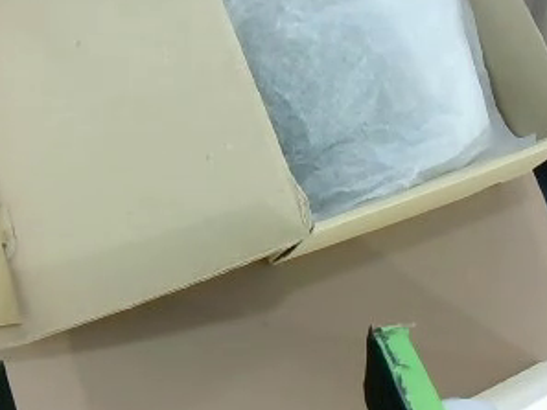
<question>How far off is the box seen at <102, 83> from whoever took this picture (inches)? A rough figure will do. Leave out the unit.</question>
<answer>16</answer>
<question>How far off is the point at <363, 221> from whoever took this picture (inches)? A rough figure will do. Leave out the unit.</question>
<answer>16</answer>
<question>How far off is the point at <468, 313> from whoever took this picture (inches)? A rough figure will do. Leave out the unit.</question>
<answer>19</answer>
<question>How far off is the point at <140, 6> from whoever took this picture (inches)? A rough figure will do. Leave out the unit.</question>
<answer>16</answer>
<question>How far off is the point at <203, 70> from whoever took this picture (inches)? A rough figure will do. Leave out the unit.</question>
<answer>15</answer>
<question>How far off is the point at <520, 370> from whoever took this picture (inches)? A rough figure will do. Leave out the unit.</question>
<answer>19</answer>
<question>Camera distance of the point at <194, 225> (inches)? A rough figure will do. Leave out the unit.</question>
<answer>15</answer>
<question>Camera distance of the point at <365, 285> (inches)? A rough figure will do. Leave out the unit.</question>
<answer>19</answer>
